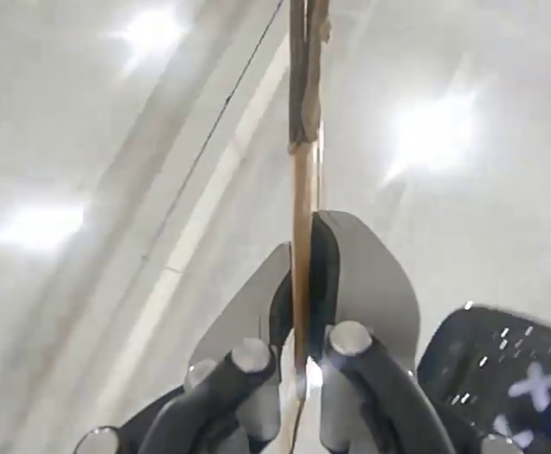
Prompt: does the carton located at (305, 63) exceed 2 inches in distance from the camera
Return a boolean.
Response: true

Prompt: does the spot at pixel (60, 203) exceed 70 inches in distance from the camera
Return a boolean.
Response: true

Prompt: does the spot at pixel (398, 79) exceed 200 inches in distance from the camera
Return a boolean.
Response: false

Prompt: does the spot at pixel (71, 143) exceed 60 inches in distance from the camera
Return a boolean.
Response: true

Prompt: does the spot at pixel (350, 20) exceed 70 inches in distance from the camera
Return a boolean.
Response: true

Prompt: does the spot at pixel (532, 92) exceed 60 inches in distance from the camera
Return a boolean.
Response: true

